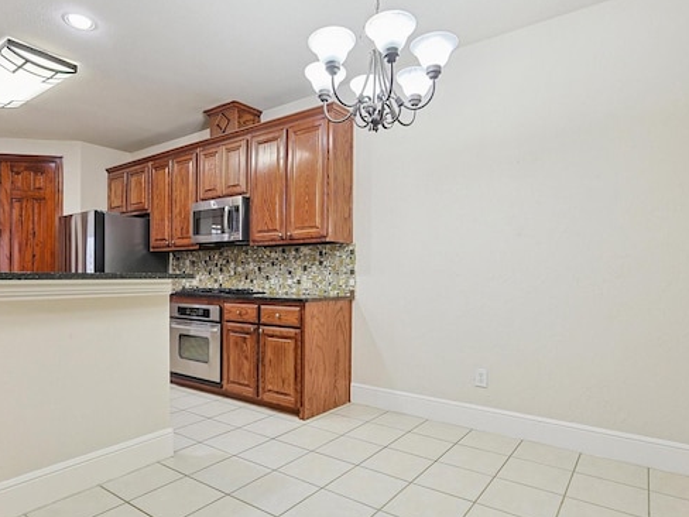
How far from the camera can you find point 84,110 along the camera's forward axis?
4144 mm

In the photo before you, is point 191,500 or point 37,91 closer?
point 191,500

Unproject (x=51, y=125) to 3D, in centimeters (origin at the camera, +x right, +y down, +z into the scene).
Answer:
(-315, -143, 450)

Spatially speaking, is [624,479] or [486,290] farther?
[486,290]

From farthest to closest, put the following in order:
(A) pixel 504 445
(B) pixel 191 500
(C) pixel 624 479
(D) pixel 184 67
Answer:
1. (D) pixel 184 67
2. (A) pixel 504 445
3. (C) pixel 624 479
4. (B) pixel 191 500

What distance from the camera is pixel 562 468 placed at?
2.41 m

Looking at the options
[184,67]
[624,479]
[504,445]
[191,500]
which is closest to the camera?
[191,500]

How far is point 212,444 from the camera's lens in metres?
2.60

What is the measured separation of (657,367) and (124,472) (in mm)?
2878

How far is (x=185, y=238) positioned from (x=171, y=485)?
2778 millimetres

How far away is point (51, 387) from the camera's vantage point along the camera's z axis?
1.93 meters

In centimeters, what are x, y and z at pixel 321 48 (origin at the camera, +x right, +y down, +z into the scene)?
(-11, -92, 190)

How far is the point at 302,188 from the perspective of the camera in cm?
345

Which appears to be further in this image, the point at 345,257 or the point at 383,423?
the point at 345,257

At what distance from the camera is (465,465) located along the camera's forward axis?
7.91ft

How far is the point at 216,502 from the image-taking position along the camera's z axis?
194 centimetres

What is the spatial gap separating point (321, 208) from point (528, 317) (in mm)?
1636

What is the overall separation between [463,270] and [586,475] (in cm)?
135

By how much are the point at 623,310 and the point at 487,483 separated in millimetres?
1239

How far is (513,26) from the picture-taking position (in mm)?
2856

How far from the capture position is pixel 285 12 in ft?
8.64

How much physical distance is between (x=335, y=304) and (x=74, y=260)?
3068mm

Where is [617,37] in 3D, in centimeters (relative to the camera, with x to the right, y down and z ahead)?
(156, -126, 258)
